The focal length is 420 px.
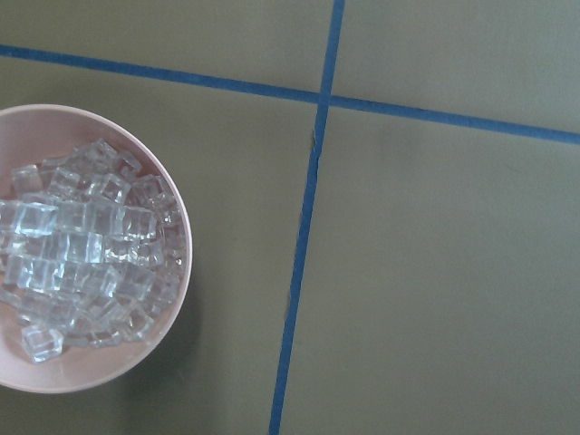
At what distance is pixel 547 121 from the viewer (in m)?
0.391

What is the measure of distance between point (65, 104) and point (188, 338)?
0.243 m

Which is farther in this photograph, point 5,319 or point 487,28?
point 487,28

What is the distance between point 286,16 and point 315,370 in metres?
0.329

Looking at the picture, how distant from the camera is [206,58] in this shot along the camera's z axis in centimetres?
38.4

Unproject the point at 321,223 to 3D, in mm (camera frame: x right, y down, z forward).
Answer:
(28, 7, 390)

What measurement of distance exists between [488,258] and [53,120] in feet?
1.269

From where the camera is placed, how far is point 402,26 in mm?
386

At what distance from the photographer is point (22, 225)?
32.9 cm

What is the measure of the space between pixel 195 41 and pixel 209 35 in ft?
0.046

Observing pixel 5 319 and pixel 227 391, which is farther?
pixel 227 391

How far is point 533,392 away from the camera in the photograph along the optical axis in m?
0.398

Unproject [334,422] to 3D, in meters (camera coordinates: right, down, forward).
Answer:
(0.041, 0.195, 0.396)

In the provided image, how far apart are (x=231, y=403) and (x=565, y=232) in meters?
0.354

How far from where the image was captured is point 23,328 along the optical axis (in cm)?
33.1

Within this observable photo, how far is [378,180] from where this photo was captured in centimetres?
39.0

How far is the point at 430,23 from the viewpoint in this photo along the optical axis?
15.20 inches

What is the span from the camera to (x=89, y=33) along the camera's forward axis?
15.03 inches

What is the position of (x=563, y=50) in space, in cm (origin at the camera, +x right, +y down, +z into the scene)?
(25.4, -15.5, 38.9)

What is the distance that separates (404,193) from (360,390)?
0.190 meters

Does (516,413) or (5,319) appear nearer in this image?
(5,319)
